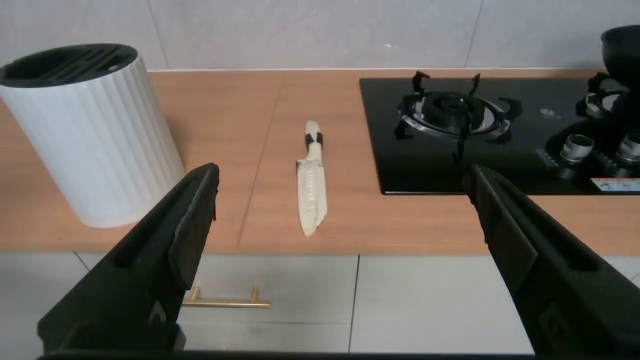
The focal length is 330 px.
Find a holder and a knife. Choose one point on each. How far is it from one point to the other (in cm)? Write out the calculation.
Holder: at (95, 130), depth ~ 34.9 cm
Knife: at (312, 180), depth ~ 49.2 cm
Difference in the image plane ~ 23.7 cm
Depth difference = 49.2 - 34.9 = 14.3 cm
Total distance = sqrt(difference in the image plane**2 + depth difference**2) = sqrt(23.7**2 + 14.3**2) = 27.7 cm
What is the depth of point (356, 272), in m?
0.480
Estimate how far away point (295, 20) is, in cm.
80.0
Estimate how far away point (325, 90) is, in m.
0.774
